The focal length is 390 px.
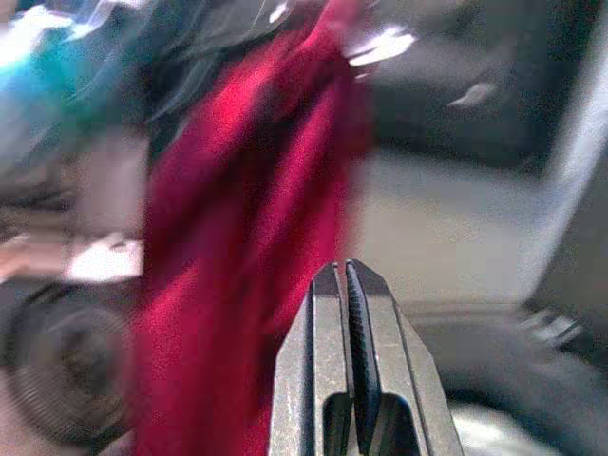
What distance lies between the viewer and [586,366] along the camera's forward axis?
1.266ft

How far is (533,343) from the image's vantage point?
0.423 m

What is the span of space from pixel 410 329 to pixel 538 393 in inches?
17.57

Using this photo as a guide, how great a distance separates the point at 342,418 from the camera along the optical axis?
0.066 meters

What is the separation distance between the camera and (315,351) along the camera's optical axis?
0.072 meters

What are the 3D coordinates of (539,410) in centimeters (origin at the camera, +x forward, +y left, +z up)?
(42.0, -25.9, -20.5)

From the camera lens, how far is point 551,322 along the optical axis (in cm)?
42.7

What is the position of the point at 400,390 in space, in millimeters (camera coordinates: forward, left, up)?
(66, -17, -29)

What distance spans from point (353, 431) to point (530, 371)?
0.443 meters

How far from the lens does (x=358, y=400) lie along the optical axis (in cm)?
7.5

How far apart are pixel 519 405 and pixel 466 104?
399 millimetres

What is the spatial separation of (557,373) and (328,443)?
0.451 m

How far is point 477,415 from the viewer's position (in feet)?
1.438

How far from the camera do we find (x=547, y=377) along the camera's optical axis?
16.26 inches

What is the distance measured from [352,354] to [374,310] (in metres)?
0.010

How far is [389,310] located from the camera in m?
0.082

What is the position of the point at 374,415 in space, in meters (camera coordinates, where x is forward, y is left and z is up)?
(0.068, -0.013, -0.034)

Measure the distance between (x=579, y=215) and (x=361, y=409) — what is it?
1.625ft
